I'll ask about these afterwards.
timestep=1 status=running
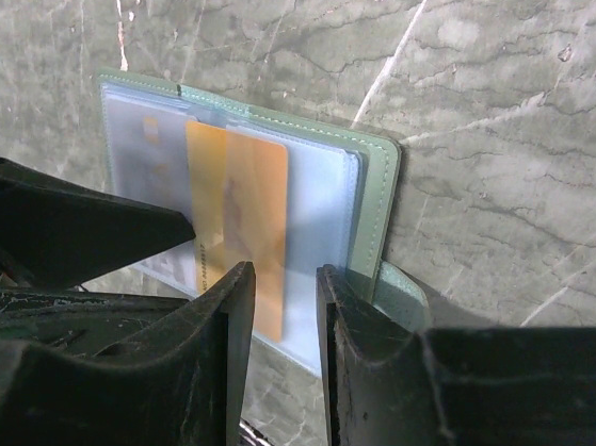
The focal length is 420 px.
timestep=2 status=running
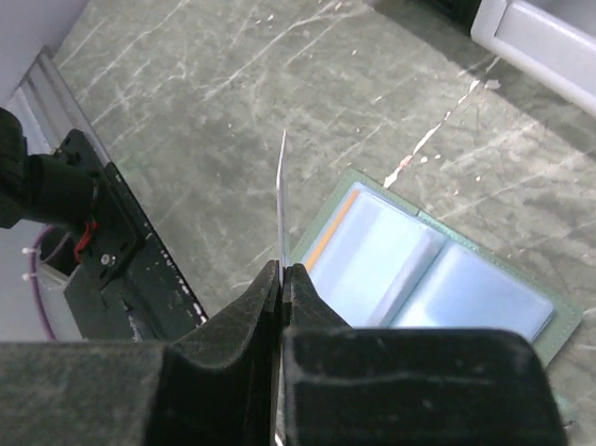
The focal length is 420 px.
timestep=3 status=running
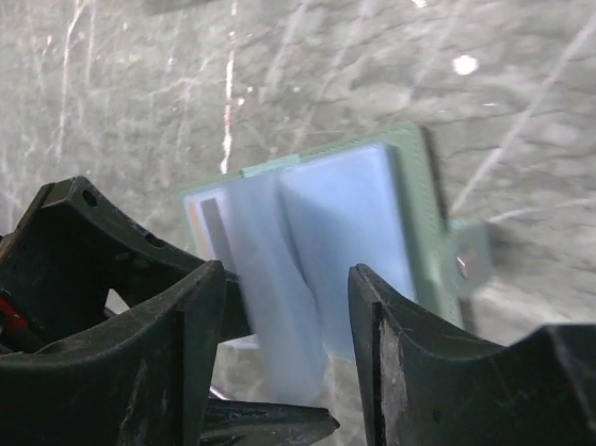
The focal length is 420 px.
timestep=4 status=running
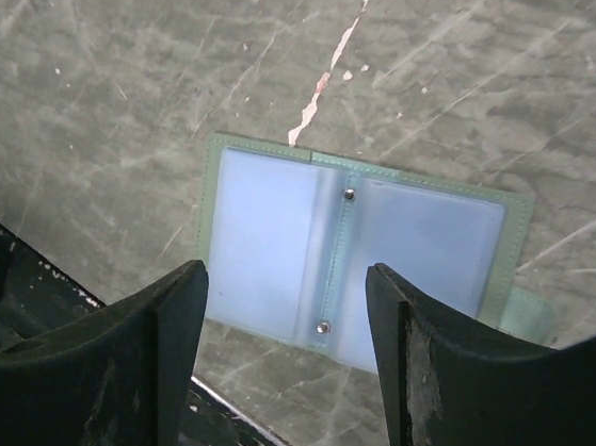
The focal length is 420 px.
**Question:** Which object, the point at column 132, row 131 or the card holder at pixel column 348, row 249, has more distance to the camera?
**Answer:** point at column 132, row 131

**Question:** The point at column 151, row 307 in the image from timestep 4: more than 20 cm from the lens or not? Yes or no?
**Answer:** No.

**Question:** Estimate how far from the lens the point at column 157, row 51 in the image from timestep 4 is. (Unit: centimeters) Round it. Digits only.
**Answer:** 22

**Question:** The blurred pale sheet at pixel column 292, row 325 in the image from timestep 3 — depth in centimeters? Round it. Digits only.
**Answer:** 20

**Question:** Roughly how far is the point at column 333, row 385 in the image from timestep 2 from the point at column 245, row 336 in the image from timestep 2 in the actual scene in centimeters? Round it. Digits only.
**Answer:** 6

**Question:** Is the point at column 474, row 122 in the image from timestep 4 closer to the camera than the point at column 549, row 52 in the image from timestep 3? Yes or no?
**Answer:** No.

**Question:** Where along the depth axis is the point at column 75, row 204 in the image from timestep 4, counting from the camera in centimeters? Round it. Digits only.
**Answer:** 26

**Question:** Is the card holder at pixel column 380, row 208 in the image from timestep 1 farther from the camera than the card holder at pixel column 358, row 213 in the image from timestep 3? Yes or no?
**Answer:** No.

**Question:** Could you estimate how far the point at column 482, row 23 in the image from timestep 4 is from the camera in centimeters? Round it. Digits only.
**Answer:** 17

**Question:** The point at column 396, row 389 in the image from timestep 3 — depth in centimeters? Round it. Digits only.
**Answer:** 9

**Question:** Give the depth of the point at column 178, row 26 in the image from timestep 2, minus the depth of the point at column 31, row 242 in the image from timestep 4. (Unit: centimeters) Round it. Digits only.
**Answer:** 15

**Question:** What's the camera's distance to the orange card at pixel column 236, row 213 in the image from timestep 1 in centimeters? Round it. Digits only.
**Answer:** 17

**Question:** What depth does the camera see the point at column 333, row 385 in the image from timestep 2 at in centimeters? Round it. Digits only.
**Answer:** 3

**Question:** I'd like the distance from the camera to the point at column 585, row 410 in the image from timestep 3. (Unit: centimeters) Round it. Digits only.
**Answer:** 3

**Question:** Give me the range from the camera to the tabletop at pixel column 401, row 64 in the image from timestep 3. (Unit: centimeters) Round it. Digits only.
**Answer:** 16

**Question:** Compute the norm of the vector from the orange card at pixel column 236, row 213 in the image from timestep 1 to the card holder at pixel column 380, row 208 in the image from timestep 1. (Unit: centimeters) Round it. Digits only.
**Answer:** 6

